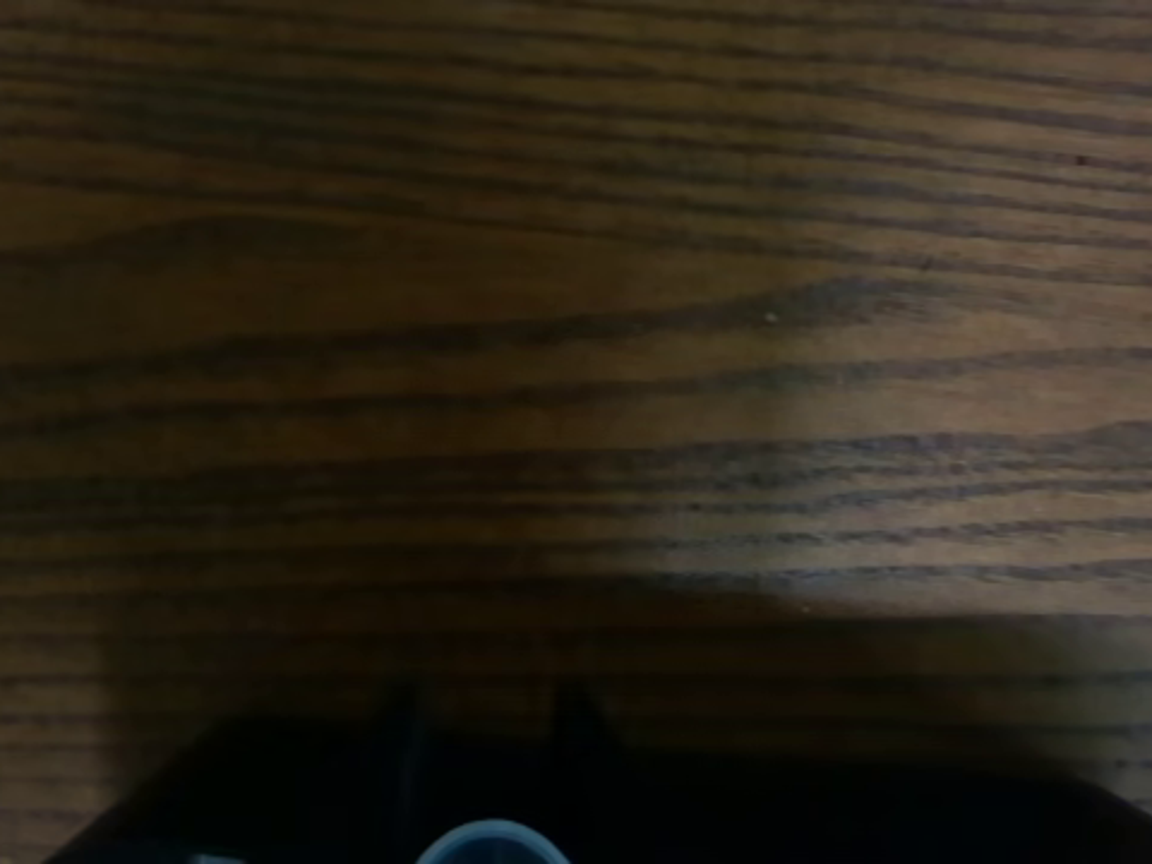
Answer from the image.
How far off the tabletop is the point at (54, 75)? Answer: Relative to the tabletop, the height of the point at (54, 75) is 0.0 cm.
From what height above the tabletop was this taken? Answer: The lens's height over the tabletop is 12.6 cm.
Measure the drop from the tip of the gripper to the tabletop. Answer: The tool tip's height over the tabletop is 3.6 cm.
